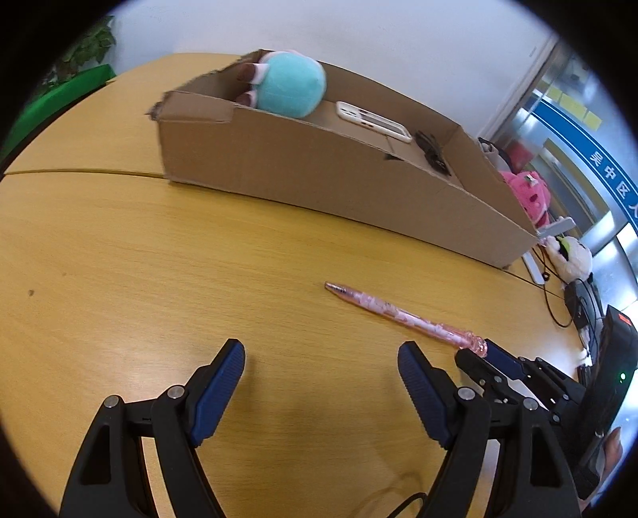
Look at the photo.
Which one's nearer, the spot at pixel x=148, y=192 or the spot at pixel x=424, y=87?
Answer: the spot at pixel x=148, y=192
Figure out whether the spot at pixel x=237, y=236 or the spot at pixel x=312, y=153 is nearer the camera.
Answer: the spot at pixel x=312, y=153
Camera-to-spot at pixel x=341, y=298 range?
Answer: 17.6 centimeters
does the spot at pixel x=348, y=444 sit closer to the lens than the spot at pixel x=140, y=203 does
True or false?
Answer: true
